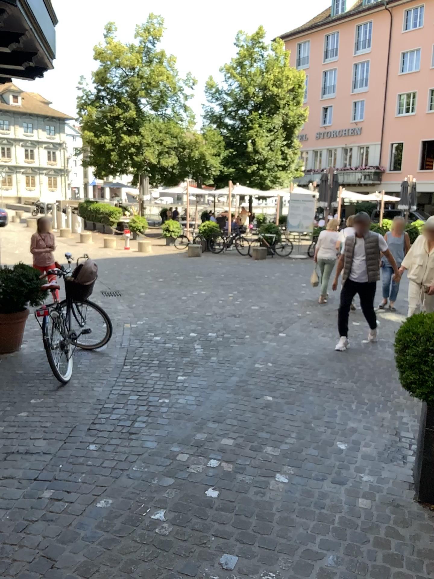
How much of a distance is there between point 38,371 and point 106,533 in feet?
9.12

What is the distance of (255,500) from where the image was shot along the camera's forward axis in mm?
2805

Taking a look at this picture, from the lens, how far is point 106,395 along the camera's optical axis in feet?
14.2

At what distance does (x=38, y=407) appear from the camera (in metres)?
4.05

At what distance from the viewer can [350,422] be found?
12.8 feet

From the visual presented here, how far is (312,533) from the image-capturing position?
8.27 feet

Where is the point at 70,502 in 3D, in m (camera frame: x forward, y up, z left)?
(2.74, -1.21, 0.83)

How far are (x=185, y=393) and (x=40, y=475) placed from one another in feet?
5.42

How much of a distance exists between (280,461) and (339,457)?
42cm

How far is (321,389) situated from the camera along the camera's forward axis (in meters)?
4.64

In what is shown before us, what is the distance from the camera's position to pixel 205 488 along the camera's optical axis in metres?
2.91

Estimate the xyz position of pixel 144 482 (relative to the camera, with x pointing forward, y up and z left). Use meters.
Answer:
(2.97, -1.19, 0.45)

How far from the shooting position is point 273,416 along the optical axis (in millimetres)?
3998

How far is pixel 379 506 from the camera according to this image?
2758 mm

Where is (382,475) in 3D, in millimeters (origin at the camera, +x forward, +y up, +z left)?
(3107, -1196, -1049)
